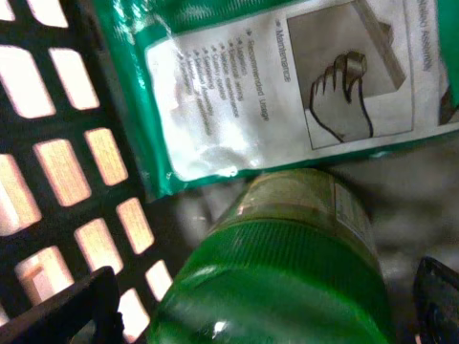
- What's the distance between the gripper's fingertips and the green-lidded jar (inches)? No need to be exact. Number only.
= 1
